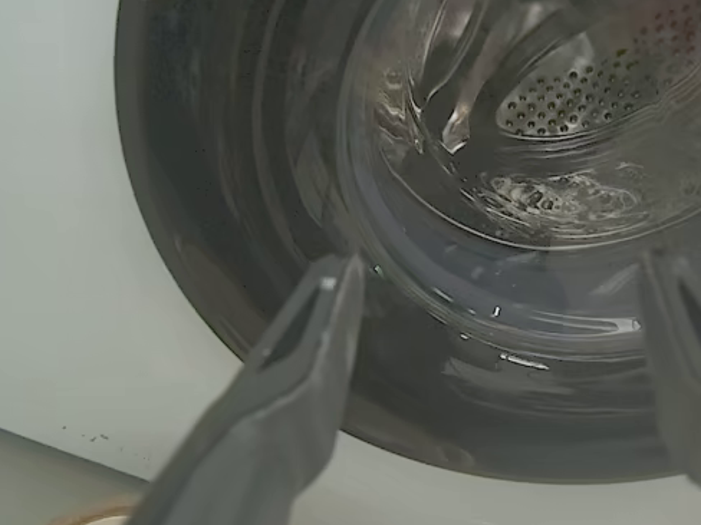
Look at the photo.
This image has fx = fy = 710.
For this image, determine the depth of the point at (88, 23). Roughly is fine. 0.37 m
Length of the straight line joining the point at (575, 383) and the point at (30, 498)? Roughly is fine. 0.42 m
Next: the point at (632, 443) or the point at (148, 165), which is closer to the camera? the point at (148, 165)
